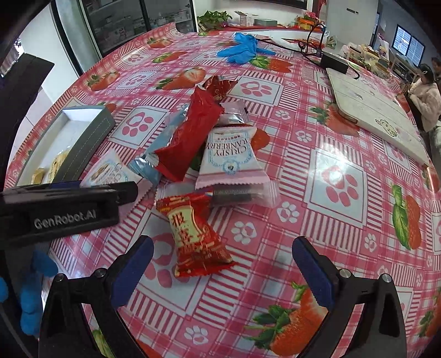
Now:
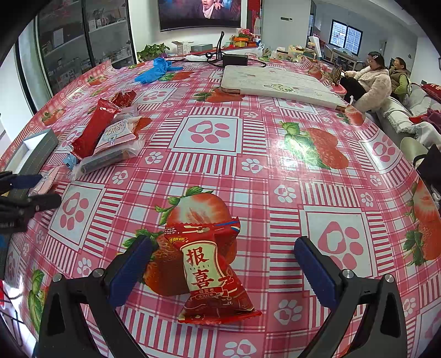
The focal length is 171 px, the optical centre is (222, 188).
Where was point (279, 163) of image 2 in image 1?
[386, 242]
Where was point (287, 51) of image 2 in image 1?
[360, 50]
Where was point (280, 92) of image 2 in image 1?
[389, 136]
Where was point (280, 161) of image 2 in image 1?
[387, 240]
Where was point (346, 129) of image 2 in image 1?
[426, 196]
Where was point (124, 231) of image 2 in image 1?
[255, 306]
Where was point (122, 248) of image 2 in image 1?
[252, 323]
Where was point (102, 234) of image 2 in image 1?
[224, 306]
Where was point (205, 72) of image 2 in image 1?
[305, 69]
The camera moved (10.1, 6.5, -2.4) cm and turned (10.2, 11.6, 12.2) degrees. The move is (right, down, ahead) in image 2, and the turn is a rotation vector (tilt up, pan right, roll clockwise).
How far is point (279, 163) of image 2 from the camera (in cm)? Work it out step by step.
In image 1: (386, 242)
Lens distortion: too large to triangulate
Estimated depth ≈ 15.5 cm
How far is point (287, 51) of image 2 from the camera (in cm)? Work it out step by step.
In image 1: (360, 50)
Lens distortion: too large to triangulate
Estimated depth ≈ 96.9 cm
